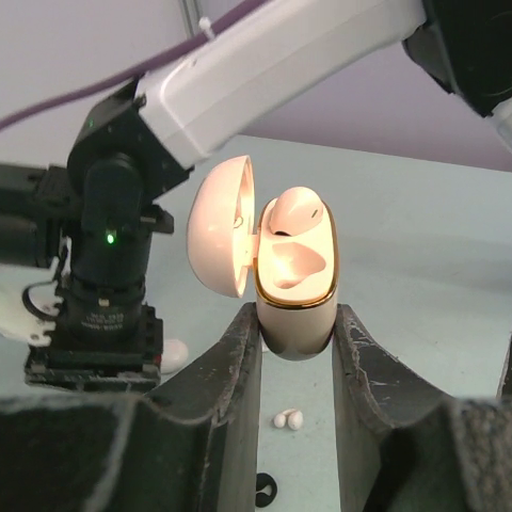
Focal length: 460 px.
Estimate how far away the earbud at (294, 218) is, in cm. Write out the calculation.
True size ≈ 1.6 cm
Endpoints: (286, 235), (309, 189)
Size in pixels = √((309 − 286)² + (235 − 189)²) = 51 px
Depth = focal length × true size ÷ size in pixels = 460 × 1.6 ÷ 51 = 14.4 cm
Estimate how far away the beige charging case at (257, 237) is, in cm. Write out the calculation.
True size ≈ 4.9 cm
Endpoints: (202, 183), (335, 313)
Size in pixels = √((335 − 202)² + (313 − 183)²) = 186 px
Depth = focal length × true size ÷ size in pixels = 460 × 4.9 ÷ 186 = 12.1 cm
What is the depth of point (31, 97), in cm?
68.2
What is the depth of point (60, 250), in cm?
33.4
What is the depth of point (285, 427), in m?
0.436
